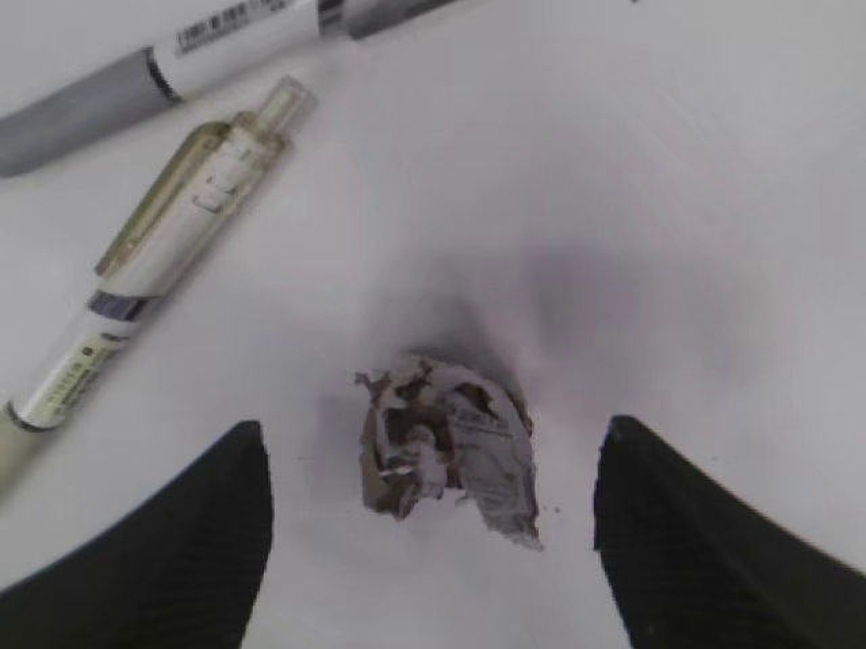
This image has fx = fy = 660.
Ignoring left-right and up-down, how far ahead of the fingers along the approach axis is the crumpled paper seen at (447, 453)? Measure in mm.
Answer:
About 13 millimeters, forward only.
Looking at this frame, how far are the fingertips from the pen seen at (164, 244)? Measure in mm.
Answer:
Roughly 67 millimeters.
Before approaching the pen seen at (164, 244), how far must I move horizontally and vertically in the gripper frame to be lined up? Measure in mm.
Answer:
The gripper should go 54 millimeters to the left and 27 millimeters up.
